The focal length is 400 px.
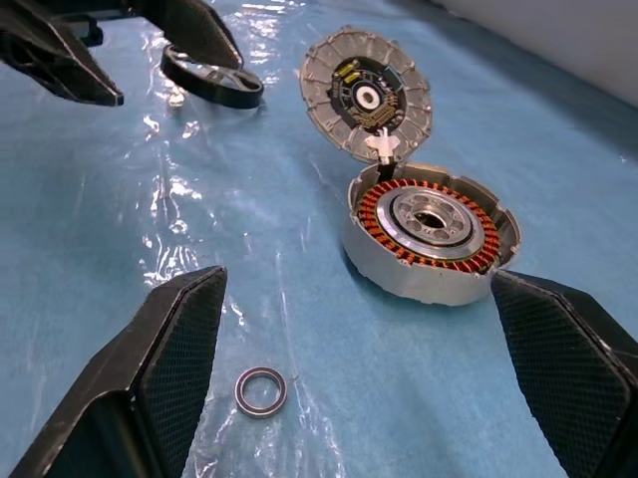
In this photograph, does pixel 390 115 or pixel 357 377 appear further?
pixel 390 115

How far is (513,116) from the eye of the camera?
414 mm

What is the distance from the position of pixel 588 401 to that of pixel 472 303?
0.475 ft

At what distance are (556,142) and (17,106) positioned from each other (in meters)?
0.462

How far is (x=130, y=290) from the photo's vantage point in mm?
185

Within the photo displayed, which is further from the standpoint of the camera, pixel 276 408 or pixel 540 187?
pixel 540 187

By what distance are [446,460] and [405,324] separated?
0.204ft

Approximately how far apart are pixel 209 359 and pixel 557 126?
1.469 feet

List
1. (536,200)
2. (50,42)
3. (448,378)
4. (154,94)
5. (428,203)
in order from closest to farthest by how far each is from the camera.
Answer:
(50,42) → (448,378) → (428,203) → (536,200) → (154,94)

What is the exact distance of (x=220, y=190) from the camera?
24.5 centimetres

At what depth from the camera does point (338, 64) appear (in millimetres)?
235

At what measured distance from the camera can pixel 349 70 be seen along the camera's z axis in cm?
23.7

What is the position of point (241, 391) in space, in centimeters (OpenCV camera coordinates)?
(-2.8, 5.9, 15.5)

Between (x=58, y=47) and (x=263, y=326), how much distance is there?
0.441 feet

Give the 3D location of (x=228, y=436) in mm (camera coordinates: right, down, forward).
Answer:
(-31, 72, 144)

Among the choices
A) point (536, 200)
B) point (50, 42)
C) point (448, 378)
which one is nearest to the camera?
point (50, 42)

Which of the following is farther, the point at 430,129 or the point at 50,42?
the point at 430,129

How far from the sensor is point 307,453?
0.144 m

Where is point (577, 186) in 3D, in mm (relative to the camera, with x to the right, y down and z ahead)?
(213, -45, 311)

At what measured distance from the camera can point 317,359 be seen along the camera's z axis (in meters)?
0.172

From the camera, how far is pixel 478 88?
463 mm

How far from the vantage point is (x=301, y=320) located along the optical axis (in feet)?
0.610
